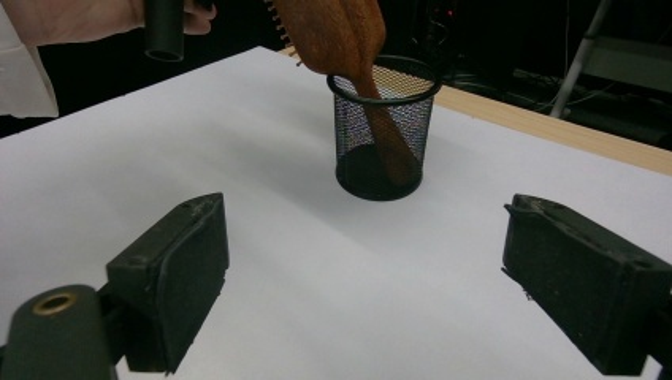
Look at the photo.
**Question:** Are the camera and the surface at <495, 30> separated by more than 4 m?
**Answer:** No.

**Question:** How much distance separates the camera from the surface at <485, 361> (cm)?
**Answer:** 19.9 cm.

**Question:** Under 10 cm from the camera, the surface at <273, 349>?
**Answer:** No.

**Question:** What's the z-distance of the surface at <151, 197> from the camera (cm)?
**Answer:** 31.9 cm.

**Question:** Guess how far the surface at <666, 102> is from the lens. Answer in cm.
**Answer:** 158.2 cm.

